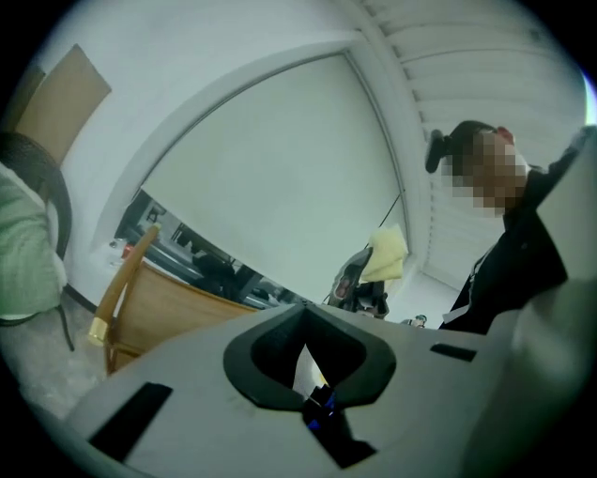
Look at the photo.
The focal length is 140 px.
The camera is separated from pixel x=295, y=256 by 43 inches.
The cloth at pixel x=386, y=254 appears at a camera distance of 8 inches.
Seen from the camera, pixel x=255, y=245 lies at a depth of 35 inches.
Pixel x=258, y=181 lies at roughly 30 inches from the camera.
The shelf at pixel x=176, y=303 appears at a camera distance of 13 inches.
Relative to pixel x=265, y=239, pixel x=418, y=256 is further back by 74 inches.
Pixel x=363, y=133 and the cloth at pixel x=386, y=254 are 52 inches apart.
